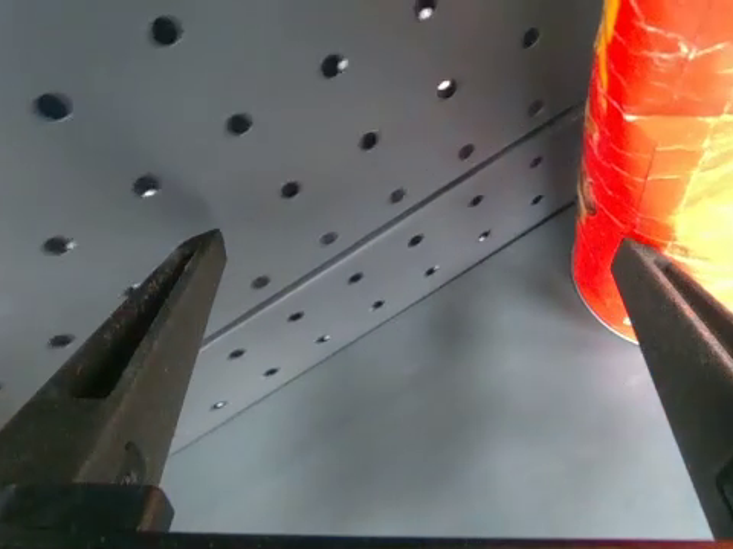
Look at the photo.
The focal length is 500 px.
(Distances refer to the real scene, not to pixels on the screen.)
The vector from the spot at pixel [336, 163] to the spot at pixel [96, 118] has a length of six centimetres.
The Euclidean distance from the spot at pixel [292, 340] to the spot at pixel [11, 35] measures thirteen centimetres.
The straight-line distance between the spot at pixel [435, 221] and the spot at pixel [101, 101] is eleven centimetres.
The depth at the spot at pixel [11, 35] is nine centimetres.
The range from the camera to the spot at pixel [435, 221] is eighteen centimetres.
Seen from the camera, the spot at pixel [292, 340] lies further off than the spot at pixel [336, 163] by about five centimetres.
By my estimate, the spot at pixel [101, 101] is ten centimetres from the camera.
